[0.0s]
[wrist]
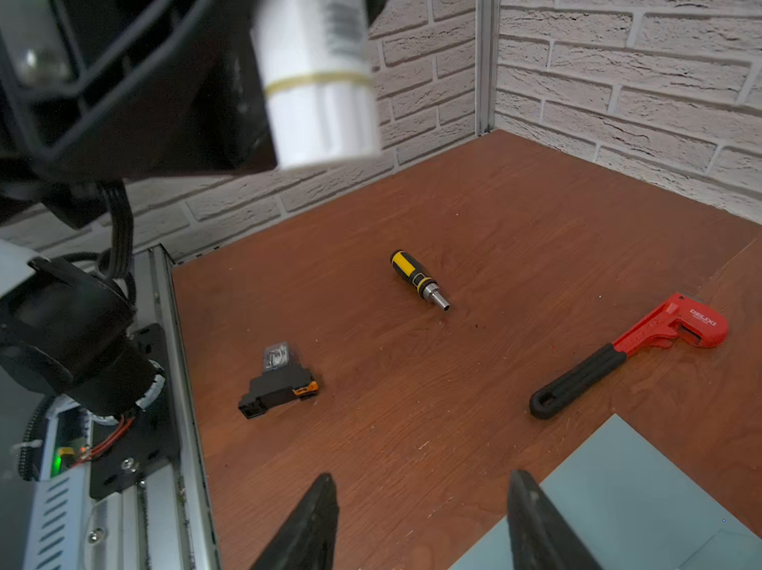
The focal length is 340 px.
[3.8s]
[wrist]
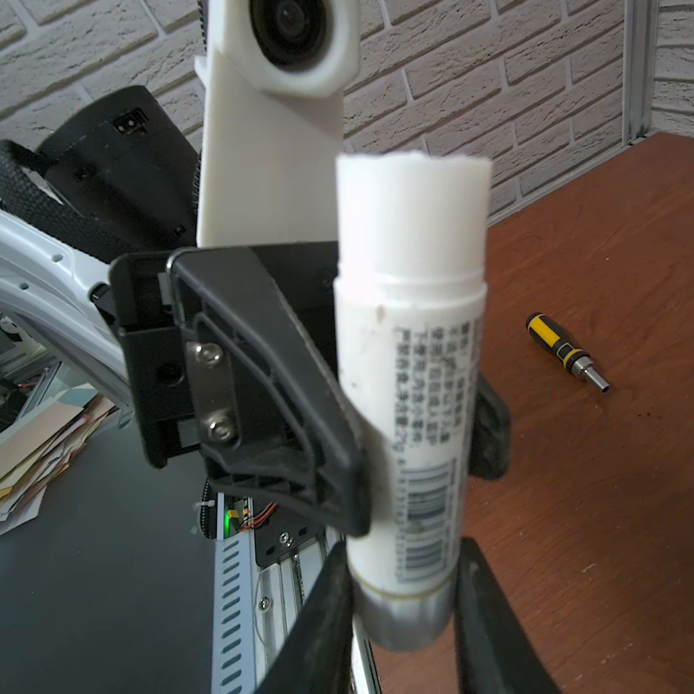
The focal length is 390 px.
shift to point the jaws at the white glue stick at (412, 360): Right 0.2 cm, then up 5.9 cm
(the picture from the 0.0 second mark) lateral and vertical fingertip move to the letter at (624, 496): Right 16.0 cm, then down 16.1 cm
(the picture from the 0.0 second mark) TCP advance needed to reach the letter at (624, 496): 10.7 cm
